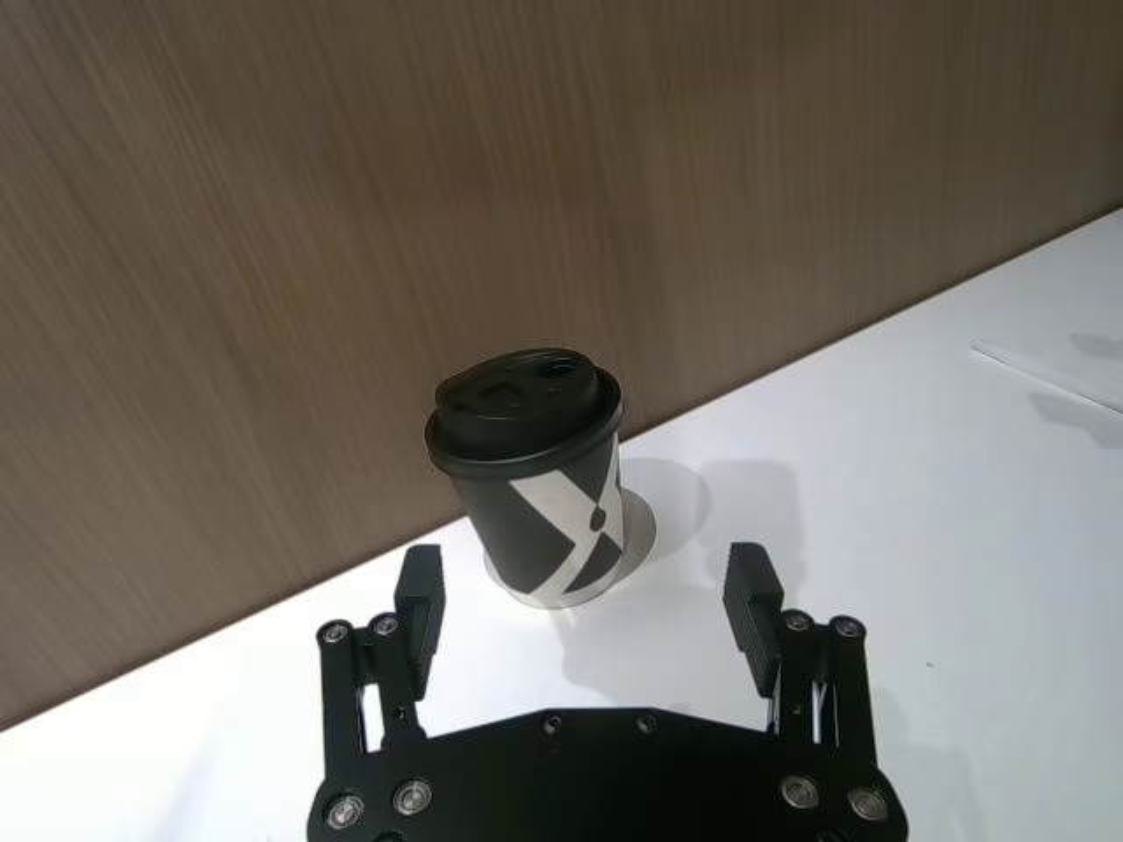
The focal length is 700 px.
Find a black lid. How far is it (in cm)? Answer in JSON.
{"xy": [523, 411], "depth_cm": 27.4}
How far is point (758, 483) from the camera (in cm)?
37.0
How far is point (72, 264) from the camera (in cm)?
28.1
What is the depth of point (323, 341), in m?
0.34
